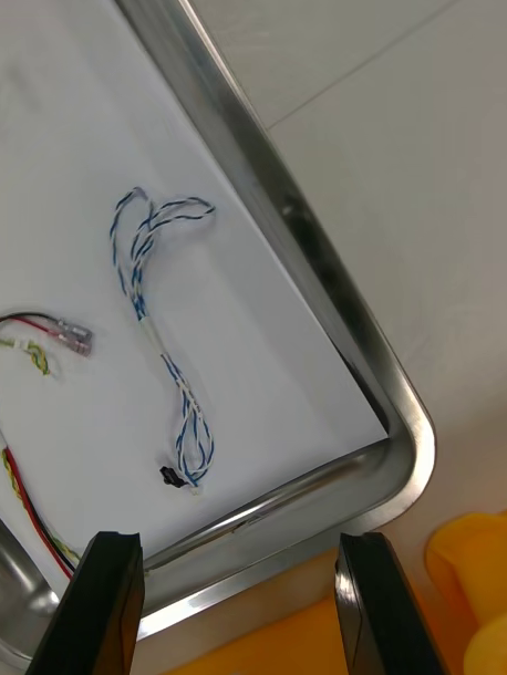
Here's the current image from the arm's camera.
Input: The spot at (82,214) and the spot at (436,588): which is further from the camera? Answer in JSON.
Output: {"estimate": "spot at (436,588)"}
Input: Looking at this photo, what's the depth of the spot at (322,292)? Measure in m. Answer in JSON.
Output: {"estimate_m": 0.184}
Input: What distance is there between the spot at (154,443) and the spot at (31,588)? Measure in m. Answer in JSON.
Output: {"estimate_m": 0.116}
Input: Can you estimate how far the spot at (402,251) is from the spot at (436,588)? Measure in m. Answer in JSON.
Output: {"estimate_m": 0.185}
